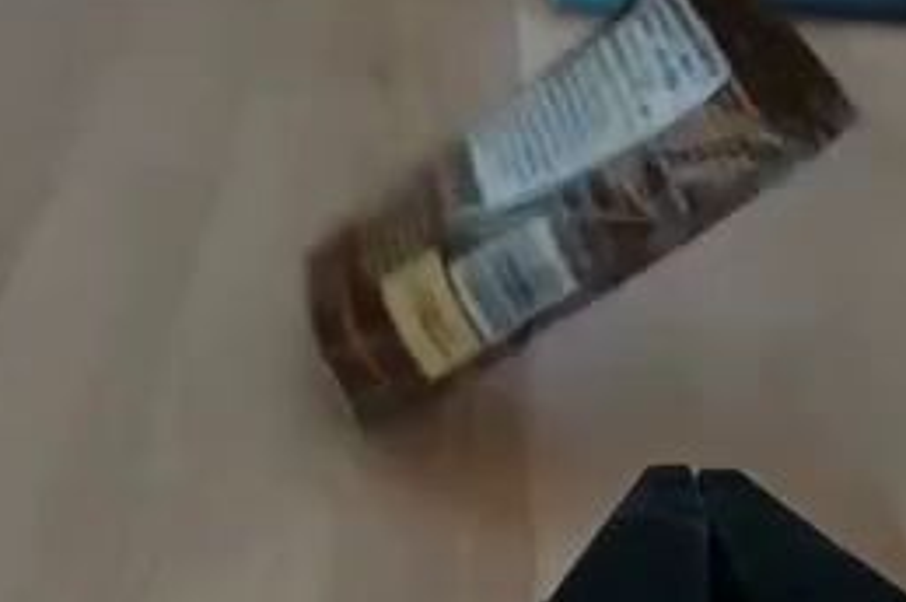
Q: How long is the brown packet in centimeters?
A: 11.9 centimeters
